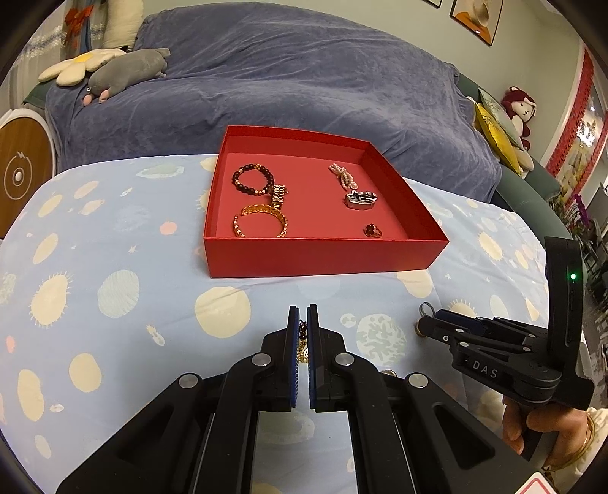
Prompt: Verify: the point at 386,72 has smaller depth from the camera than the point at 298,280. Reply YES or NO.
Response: NO

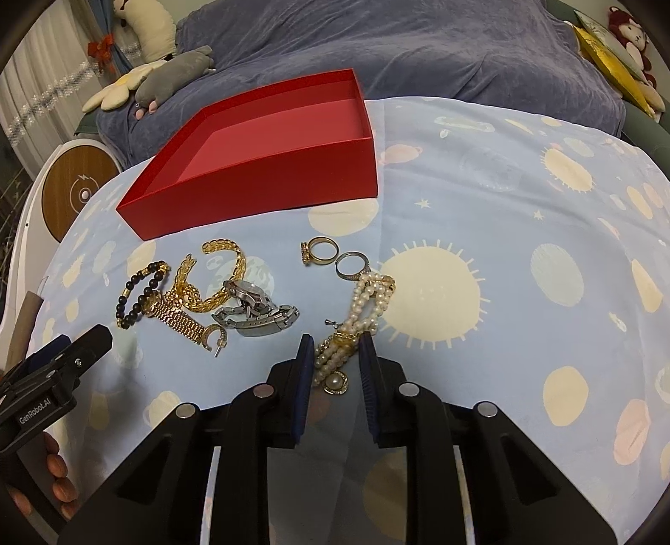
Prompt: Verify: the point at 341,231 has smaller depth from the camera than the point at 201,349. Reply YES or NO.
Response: NO

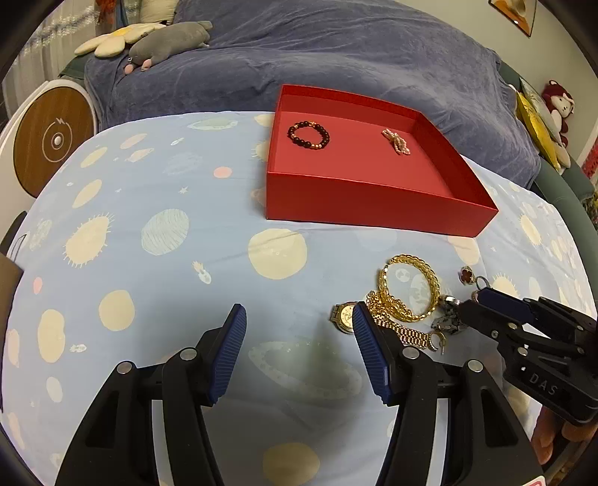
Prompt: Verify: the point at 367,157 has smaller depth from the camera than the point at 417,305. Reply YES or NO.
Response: NO

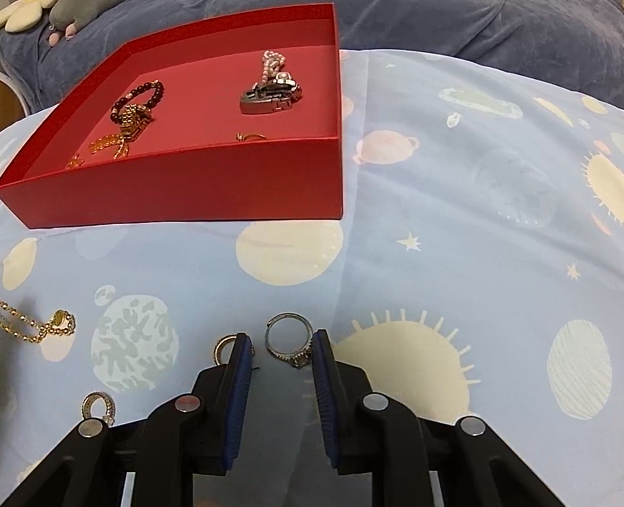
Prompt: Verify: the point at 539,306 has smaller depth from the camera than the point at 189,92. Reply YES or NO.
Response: YES

